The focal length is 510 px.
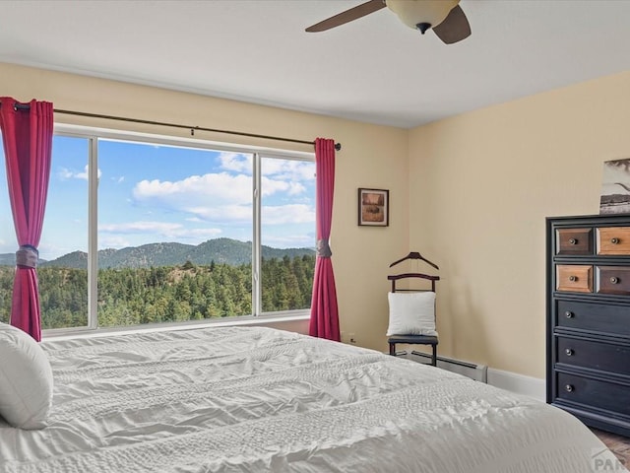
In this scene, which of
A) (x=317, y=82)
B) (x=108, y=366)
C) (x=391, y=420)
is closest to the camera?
(x=391, y=420)

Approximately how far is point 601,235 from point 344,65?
209 centimetres

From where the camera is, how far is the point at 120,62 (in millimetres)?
3520

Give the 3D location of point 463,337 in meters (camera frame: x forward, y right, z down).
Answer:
(4.98, 1.45, 0.99)

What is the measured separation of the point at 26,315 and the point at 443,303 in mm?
3697

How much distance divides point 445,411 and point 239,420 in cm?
66

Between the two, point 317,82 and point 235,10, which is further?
point 317,82

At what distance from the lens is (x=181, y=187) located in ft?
14.3

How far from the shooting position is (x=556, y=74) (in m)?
3.77

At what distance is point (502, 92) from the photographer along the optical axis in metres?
4.21

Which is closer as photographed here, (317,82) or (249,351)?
(249,351)

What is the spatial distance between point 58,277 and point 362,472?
324 centimetres

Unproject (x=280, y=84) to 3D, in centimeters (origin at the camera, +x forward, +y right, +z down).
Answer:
(401, -28, -120)

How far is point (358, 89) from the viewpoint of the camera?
415cm

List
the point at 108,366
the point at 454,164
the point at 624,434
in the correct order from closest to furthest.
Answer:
the point at 108,366 < the point at 624,434 < the point at 454,164

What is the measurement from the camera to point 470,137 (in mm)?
4883

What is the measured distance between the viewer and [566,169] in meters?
4.08

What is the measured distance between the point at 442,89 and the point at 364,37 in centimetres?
129

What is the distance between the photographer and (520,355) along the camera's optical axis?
4.44 metres

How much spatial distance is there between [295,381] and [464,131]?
12.1ft

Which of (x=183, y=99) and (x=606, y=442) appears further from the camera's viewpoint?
(x=183, y=99)

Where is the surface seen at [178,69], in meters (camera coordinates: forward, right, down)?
(3.67, -0.98, -1.20)

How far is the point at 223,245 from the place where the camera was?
4.55 meters
